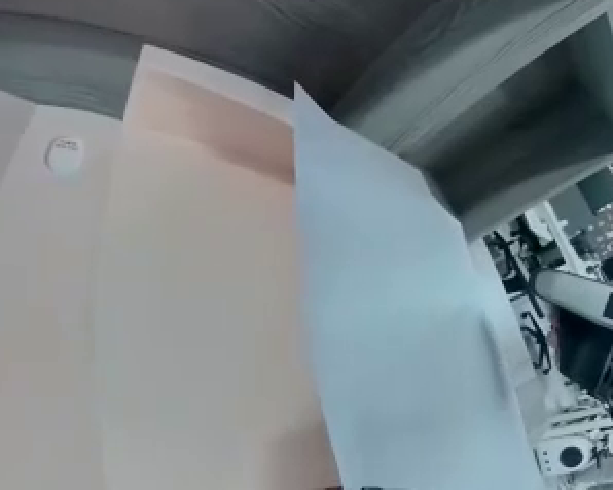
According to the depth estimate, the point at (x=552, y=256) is 2165 millimeters from the camera.
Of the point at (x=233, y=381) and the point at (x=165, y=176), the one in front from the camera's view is the point at (x=233, y=381).
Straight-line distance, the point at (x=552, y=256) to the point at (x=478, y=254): 2435 millimeters.
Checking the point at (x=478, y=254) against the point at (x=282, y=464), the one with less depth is the point at (x=282, y=464).
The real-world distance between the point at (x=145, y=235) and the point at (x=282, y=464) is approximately 140 millimeters.
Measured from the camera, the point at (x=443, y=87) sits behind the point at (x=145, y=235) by 94 millimeters.
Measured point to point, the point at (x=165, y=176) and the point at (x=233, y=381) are 131 millimeters apart.
